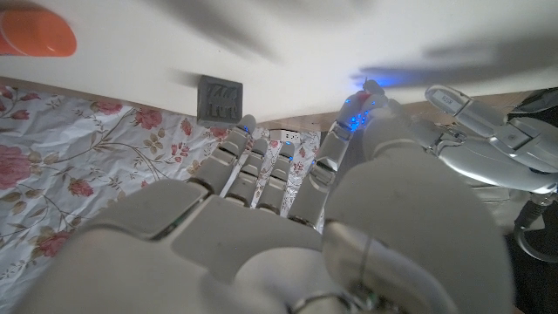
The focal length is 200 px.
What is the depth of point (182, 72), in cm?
24.0
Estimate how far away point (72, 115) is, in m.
0.435
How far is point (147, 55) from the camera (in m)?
0.200
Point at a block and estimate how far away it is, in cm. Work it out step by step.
Pixel: (220, 92)
Edge pixels: (198, 101), (242, 103)
Size in the image = √((242 - 198)² + (103 - 101)²) = 44 px
Physical size ≈ 5.6 cm
Depth = focal length · physical size / size in the image = 200 · 5.6 / 44 = 25.5 cm
